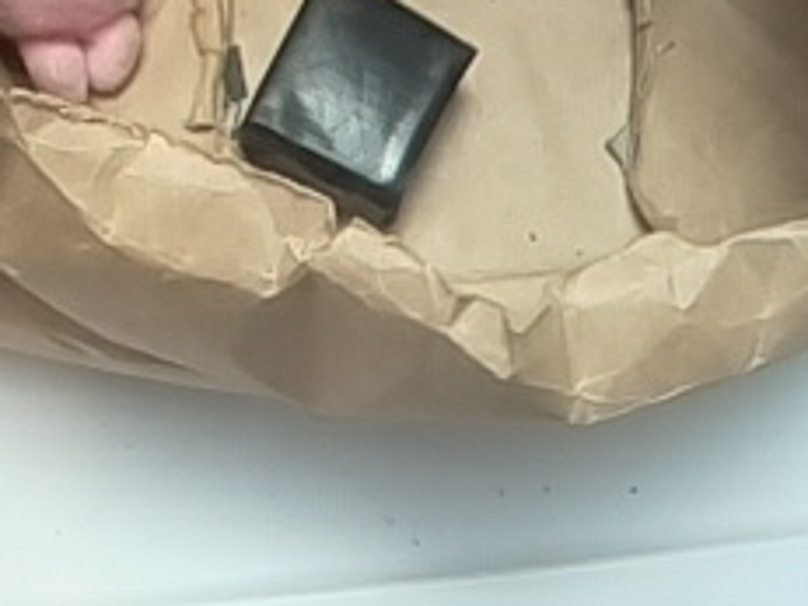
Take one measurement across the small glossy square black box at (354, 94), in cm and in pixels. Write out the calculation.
Actual size ≈ 4.1 cm
Edges: (277, 54), (432, 136)
Size in the image = √((432 - 277)² + (136 - 54)²) = 175 px
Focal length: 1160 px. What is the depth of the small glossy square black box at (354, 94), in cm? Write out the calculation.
Distance from the camera = focal length × actual size / size in the image = 1160 × 4.1 / 175 = 27.2 cm
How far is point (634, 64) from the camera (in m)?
0.289
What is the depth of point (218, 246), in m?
0.172
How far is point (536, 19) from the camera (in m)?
0.291
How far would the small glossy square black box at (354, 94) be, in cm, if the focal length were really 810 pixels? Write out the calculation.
Distance from the camera = focal length × actual size / size in the image = 810 × 4.1 / 175 = 19.0 cm
